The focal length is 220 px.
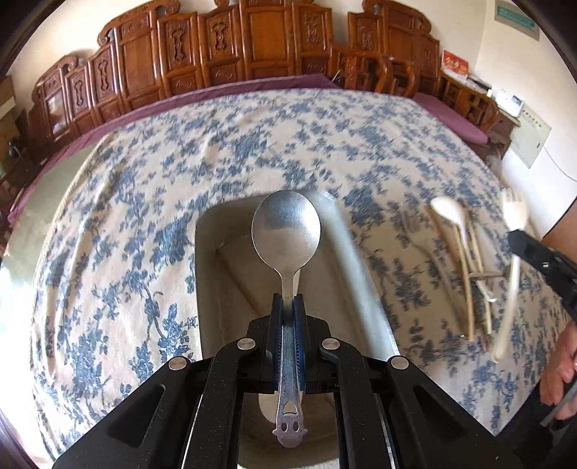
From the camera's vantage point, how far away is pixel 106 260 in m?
0.213

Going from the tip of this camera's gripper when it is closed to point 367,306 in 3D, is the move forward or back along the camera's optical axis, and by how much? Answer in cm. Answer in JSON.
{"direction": "forward", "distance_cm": 2.6}

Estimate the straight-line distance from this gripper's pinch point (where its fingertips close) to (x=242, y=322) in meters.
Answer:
0.072

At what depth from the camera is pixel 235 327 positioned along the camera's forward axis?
179 millimetres

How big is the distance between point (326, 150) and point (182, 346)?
326 millimetres

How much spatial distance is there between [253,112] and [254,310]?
1.327 ft

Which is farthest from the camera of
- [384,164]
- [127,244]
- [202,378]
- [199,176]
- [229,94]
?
[229,94]

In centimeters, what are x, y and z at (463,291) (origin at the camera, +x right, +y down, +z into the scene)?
(20.3, 5.3, 19.5)

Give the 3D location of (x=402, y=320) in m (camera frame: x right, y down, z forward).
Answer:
(0.109, 0.071, 0.182)

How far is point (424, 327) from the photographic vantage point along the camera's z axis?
17.7 centimetres

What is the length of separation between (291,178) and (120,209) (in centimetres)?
25.8

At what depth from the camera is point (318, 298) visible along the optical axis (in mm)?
194

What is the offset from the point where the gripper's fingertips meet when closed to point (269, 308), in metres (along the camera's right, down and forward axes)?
(-0.017, 0.020, 0.059)

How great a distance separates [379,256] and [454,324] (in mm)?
116

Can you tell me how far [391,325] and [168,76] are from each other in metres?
1.343

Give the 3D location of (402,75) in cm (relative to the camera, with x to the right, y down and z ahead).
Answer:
(47.4, -70.4, 62.4)

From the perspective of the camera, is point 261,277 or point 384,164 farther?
point 384,164

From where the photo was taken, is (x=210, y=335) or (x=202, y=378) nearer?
(x=202, y=378)

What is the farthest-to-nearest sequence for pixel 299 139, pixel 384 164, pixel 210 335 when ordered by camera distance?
pixel 299 139 → pixel 384 164 → pixel 210 335

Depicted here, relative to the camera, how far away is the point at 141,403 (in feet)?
0.145

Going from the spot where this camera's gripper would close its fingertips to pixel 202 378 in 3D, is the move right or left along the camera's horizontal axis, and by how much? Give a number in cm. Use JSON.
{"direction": "left", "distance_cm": 3.1}

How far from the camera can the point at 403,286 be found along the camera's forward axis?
202mm

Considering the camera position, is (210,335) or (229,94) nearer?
(210,335)

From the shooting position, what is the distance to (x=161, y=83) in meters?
0.797

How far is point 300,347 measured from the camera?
78 mm

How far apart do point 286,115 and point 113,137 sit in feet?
1.519

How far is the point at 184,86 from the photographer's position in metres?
0.850
